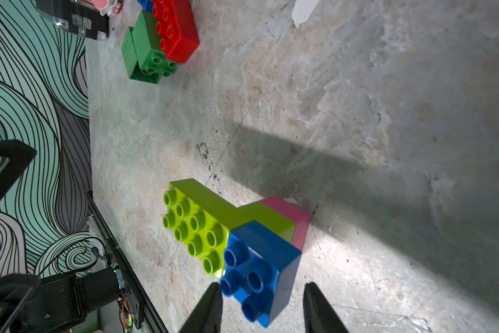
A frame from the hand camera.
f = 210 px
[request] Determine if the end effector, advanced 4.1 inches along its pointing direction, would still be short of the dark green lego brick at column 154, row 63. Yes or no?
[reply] yes
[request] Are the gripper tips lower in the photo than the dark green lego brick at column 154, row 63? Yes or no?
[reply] Yes.
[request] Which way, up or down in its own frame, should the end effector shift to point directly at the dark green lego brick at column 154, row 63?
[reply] Go up.
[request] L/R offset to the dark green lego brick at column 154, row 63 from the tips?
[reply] Something like 4.1 inches to the left.
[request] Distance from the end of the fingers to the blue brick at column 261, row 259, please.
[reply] approx 0.8 inches
